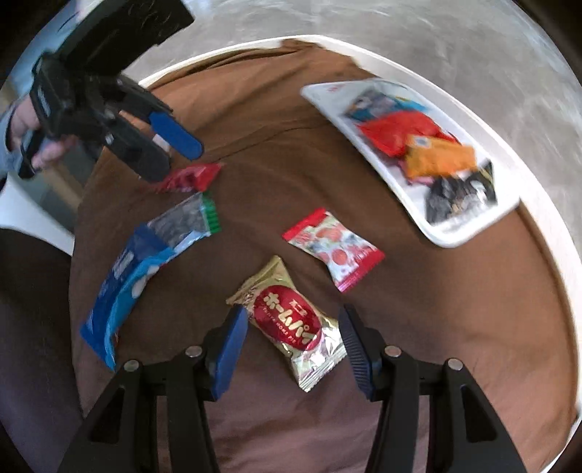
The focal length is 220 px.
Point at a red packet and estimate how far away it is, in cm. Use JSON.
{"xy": [348, 257], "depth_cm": 16.2}
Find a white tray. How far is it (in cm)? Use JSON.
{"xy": [332, 97], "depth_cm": 25.0}
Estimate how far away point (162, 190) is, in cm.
20.4
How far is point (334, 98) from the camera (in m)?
0.251
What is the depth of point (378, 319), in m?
0.144
